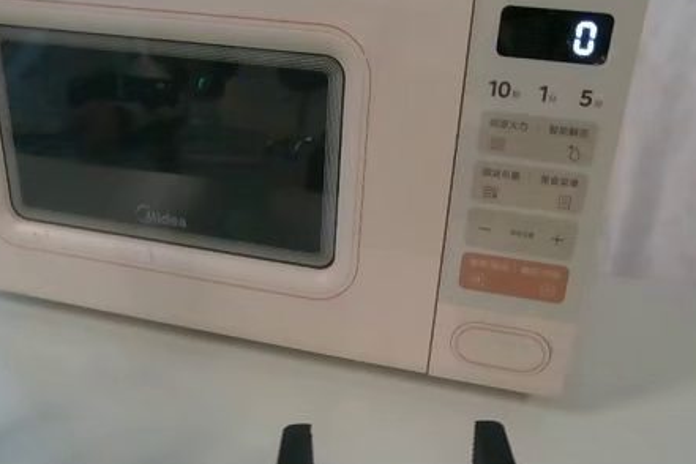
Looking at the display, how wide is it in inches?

0.9

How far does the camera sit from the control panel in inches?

12.7

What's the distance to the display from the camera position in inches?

11.7

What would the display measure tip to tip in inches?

2.0

